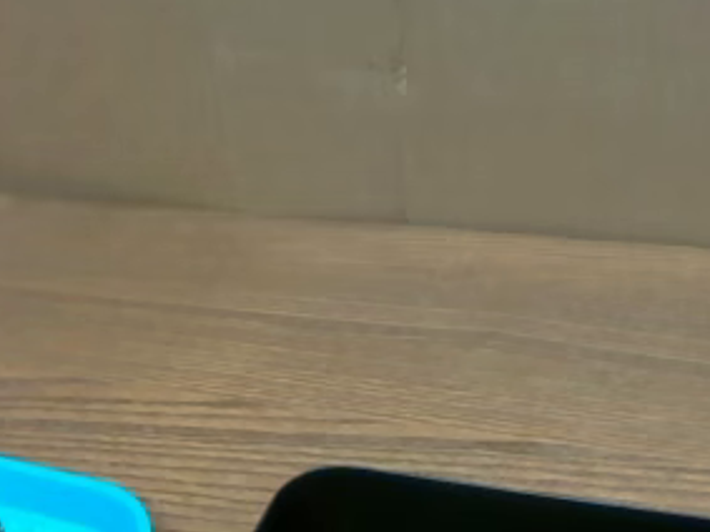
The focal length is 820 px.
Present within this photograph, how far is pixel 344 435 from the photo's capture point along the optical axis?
1.363 feet

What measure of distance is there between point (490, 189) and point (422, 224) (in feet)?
0.210

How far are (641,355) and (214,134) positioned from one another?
38.4 centimetres

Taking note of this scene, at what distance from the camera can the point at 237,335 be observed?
516 mm

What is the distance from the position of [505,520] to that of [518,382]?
146mm

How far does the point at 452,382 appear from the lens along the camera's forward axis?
0.453 m

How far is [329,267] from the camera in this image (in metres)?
0.598

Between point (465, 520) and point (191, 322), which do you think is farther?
point (191, 322)

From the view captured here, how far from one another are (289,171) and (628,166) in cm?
26.6

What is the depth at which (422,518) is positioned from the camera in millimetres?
322

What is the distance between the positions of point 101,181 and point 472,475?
0.488 metres

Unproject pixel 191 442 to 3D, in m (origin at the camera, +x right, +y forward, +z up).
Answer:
(-0.082, 0.419, -0.090)

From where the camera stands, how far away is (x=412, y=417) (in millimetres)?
426

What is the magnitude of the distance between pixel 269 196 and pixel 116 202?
6.00 inches

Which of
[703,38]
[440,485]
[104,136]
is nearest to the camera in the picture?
[440,485]

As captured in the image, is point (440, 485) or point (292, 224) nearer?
point (440, 485)

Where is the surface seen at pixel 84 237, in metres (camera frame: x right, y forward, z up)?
(-0.218, 0.671, 0.023)

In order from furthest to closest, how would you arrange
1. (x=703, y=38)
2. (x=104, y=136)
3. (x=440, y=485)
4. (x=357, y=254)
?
1. (x=104, y=136)
2. (x=357, y=254)
3. (x=703, y=38)
4. (x=440, y=485)

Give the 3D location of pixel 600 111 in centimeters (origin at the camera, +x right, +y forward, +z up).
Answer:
(17.7, 57.3, 11.0)

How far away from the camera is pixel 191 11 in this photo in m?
0.629

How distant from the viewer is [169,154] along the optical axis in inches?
27.50

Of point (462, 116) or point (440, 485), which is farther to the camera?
point (462, 116)

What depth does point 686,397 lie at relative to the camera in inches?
16.84
